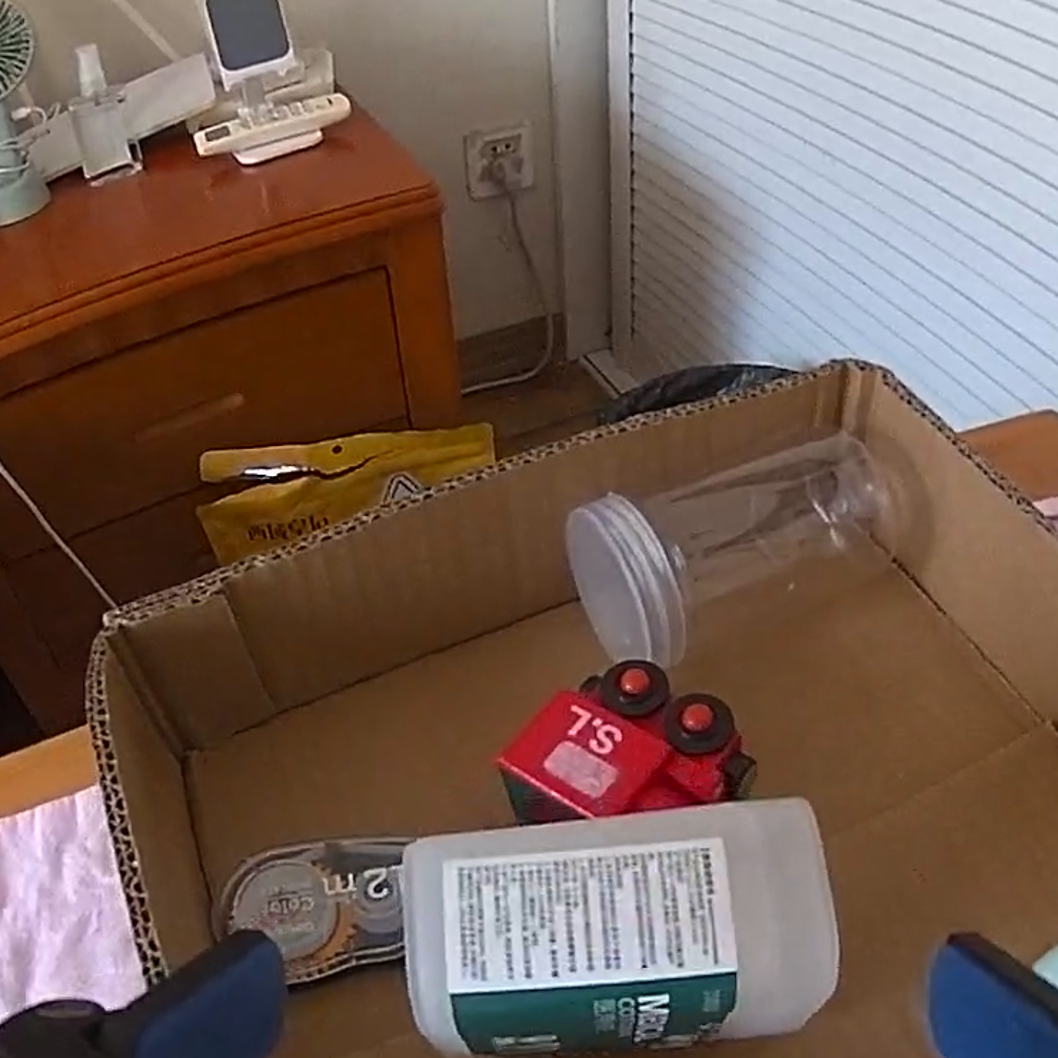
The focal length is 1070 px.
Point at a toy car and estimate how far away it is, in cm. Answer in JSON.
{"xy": [616, 747], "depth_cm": 27.1}
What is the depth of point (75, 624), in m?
0.85
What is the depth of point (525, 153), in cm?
115.6
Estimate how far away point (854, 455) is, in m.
0.32
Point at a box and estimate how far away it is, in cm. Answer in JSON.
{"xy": [1005, 754], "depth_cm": 29.5}
